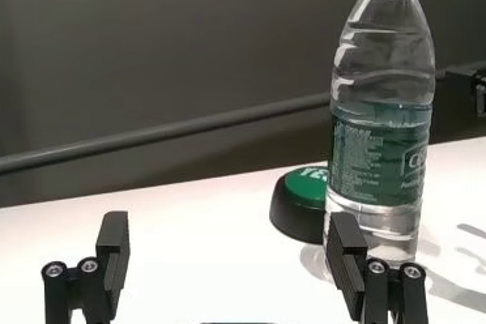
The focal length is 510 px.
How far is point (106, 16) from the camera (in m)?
0.881
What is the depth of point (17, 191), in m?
0.921
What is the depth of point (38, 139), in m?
0.889
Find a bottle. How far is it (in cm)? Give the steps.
Position in the image: (384, 115)
Edges: (330, 96), (432, 106)
Size in the image = √((432 - 330)² + (106 - 96)²) = 102 px
True size ≈ 6.0 cm
Distance from the camera = focal length · true size / size in the image = 510 · 6.0 / 102 = 30.0 cm
